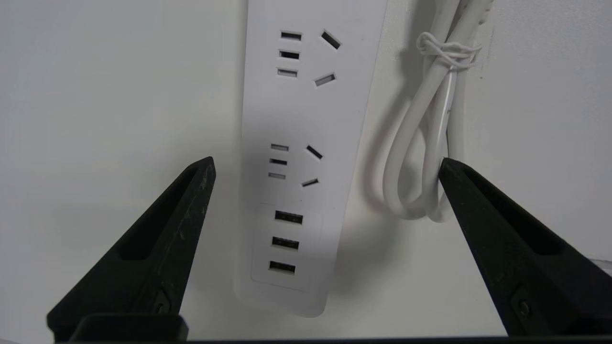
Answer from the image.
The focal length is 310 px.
Between the strip @ [306, 144] and the point at [418, 204], the greater distance from the camera belongs to the point at [418, 204].
The camera sees the point at [411, 166] at a depth of 0.152m.
The point at [97, 233] has a depth from the camera of 0.210m.
Between the point at [428, 284] and the point at [502, 72], the one more in the foreground is the point at [502, 72].
Of the point at [263, 135] and the point at [300, 273], nearest the camera position is the point at [263, 135].
